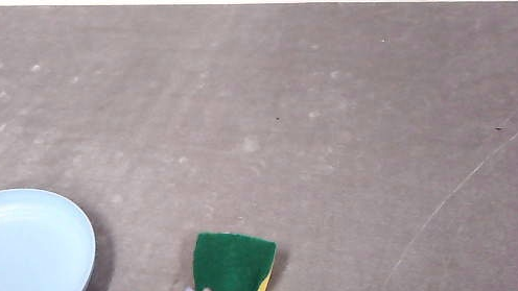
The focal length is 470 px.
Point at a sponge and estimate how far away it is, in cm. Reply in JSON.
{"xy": [233, 264], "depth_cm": 36.9}
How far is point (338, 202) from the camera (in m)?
0.443
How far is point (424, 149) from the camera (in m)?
0.475
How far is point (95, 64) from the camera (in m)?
0.671
